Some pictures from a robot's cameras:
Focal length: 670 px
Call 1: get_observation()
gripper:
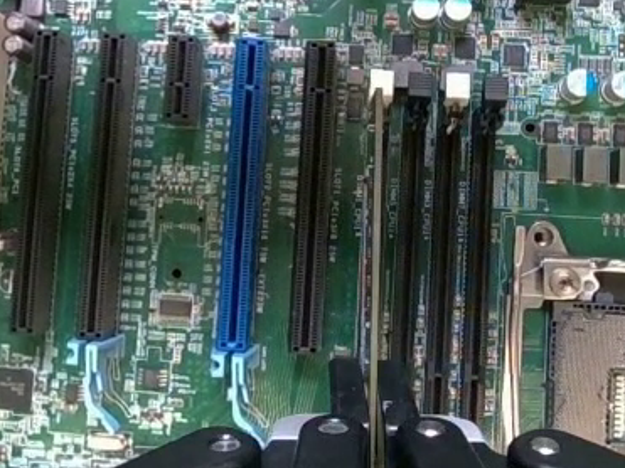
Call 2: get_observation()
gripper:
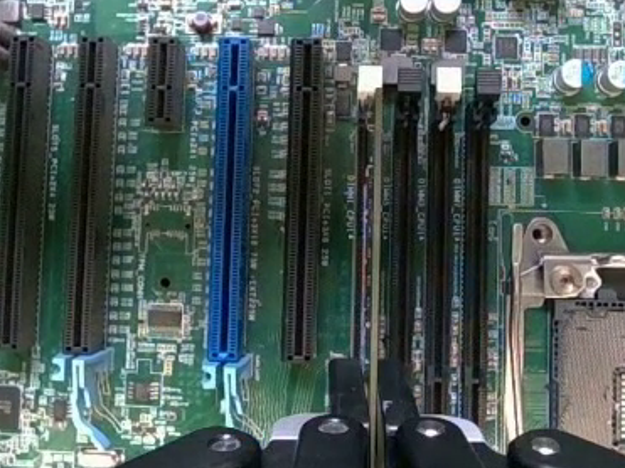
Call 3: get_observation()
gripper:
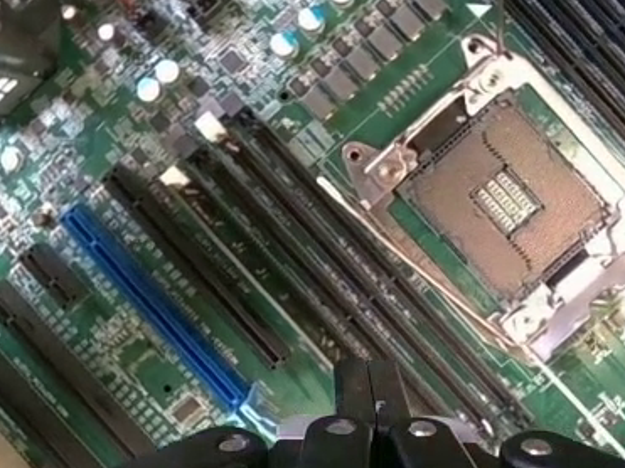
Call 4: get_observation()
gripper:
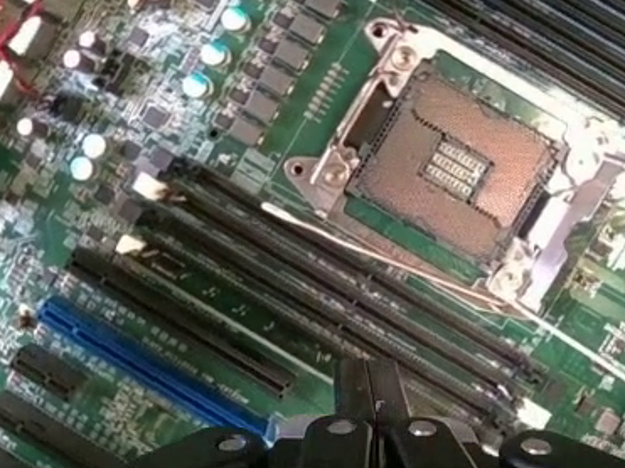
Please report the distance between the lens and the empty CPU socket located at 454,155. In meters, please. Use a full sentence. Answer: The empty CPU socket located at 454,155 sits 0.230 m from the camera.
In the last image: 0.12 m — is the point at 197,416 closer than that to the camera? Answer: No.
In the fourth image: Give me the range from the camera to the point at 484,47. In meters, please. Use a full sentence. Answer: Seen from the camera, the point at 484,47 lies at a depth of 0.227 m.
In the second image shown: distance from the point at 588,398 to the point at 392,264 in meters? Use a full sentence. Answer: The actual distance between the point at 588,398 and the point at 392,264 is close to 0.066 m.
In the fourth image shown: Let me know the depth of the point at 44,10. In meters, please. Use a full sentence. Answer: The point at 44,10 has a depth from the camera of 0.218 m.
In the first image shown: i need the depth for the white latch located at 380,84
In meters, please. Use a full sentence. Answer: From where the picture was taken, the white latch located at 380,84 is about 0.179 m away.
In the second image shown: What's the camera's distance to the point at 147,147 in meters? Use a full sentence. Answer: Looking through the camera, the point at 147,147 is about 0.195 m away.
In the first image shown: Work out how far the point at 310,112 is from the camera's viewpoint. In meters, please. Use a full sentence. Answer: From the look of it, the point at 310,112 is 0.192 m from the camera.
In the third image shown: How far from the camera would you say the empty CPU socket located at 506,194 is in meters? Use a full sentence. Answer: The camera is separated from the empty CPU socket located at 506,194 by 0.231 m.
